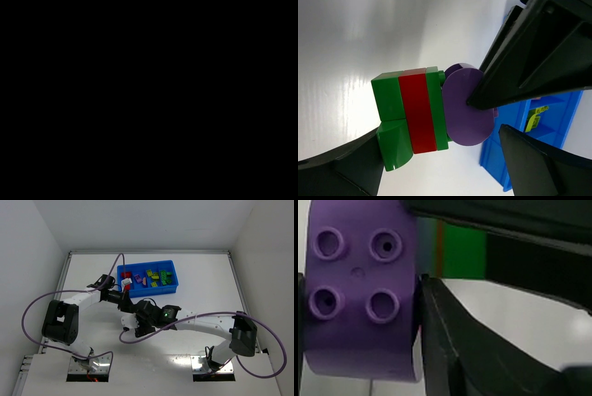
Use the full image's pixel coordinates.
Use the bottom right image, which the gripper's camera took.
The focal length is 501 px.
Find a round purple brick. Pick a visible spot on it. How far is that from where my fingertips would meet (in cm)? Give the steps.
Where the fingertips would meet: at (362, 290), depth ≈ 14.9 cm
Round purple brick: at (362, 362), depth ≈ 14.1 cm
Forward = object depth - fingertip depth = 14.1 - 14.9 = -0.8 cm
Right of the fingertips ≈ 0.0 cm
Down from the fingertips ≈ 1.9 cm
Straight-line distance = sqrt(forward^2 + right^2 + down^2) = sqrt((-0.8)^2 + 0.0^2 + 1.9^2) = 2.1 cm
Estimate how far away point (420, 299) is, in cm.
13.8
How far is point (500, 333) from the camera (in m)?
0.507
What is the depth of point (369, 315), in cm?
13.4
